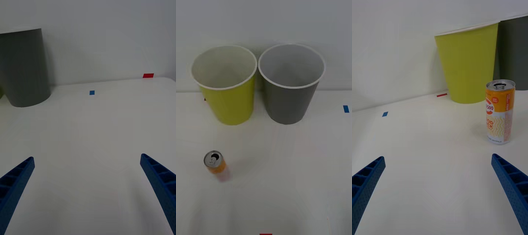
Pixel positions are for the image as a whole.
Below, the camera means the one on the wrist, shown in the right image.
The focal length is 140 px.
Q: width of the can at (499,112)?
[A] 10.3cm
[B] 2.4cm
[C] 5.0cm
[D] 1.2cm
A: [C]
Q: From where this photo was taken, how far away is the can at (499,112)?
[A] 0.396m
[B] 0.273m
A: [B]
